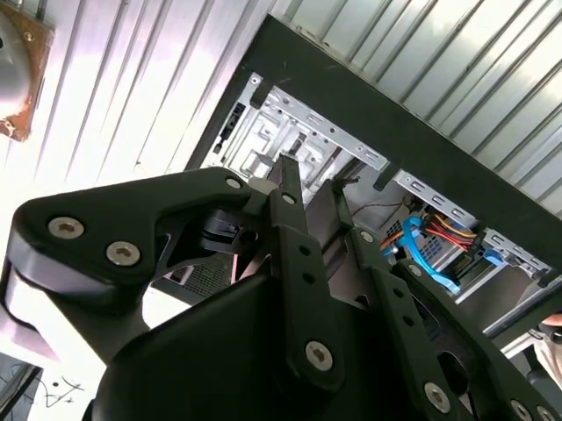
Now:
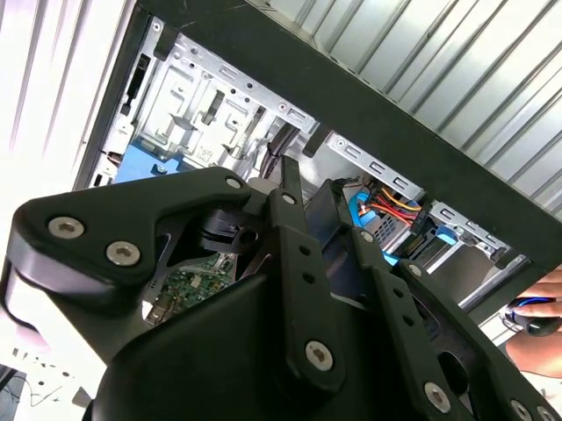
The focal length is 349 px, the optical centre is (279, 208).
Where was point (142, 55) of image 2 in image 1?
[238, 104]
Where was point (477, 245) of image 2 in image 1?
[520, 265]
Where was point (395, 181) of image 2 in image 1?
[453, 211]
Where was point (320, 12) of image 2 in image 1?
[369, 48]
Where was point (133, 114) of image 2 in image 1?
[223, 152]
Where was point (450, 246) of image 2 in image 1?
[496, 266]
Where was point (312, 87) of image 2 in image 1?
[388, 133]
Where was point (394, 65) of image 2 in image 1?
[435, 95]
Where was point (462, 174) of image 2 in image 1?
[514, 206]
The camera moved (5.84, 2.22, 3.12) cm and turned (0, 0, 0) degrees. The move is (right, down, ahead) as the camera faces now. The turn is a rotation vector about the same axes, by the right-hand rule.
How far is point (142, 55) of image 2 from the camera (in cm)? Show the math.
Match in image 1: (238, 104)
Lens distortion: small
Corrected for the turn = (238, 104) rotated by (0, 0, 0) degrees = (238, 104)
Shift in x = 238 − 142 = 96 px
Pixels from centre = 238 − 279 = -41 px
Depth = (focal length × move right − pixels from centre × move ahead) / shift = (349 × 5.84 − (-41) × 3.12) / 96 = (2038.16 − (-127.92)) / 96 = 2166.08 / 96 = 22.6 cm
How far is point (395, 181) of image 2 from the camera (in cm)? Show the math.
Match in image 1: (453, 211)
Lens distortion: small
Corrected for the turn = (453, 211) rotated by (0, 0, 0) degrees = (453, 211)
Shift in x = 453 − 395 = 58 px
Pixels from centre = 453 − 279 = 174 px
Depth = (focal length × move right − pixels from centre × move ahead) / shift = (349 × 5.84 − 174 × 3.12) / 58 = (2038.16 − 542.88) / 58 = 1495.28 / 58 = 25.8 cm
